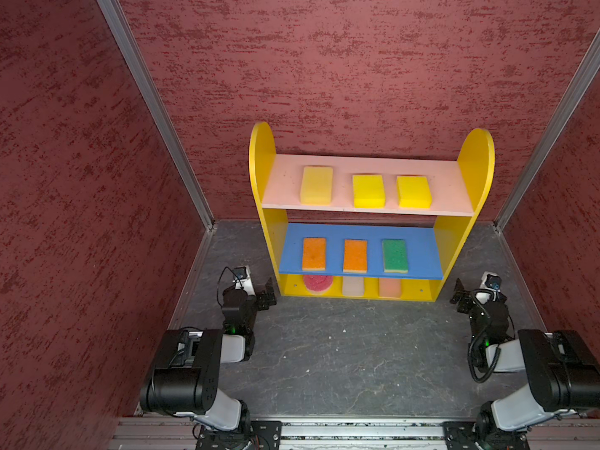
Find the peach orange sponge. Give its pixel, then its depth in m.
(388, 288), 1.000 m
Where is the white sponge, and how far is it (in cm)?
(354, 287), 100.1 cm
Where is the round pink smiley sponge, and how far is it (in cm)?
(315, 283), 99.7 cm
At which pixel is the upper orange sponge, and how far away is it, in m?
(314, 249), 0.942 m
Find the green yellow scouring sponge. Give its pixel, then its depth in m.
(395, 251), 0.938 m
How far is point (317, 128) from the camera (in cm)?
95.8
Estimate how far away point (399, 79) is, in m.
0.844
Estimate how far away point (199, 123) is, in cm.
95.9
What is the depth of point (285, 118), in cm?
93.3
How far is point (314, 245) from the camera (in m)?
0.945
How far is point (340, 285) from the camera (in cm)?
101.2
